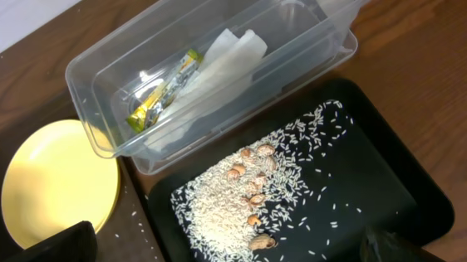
Horizontal side of the dark serving tray at pixel (380, 181) where the fingertips appear: left
Carrying the yellow plate at pixel (60, 186) to the dark serving tray at pixel (380, 181) means a horizontal move to the right in the frame.
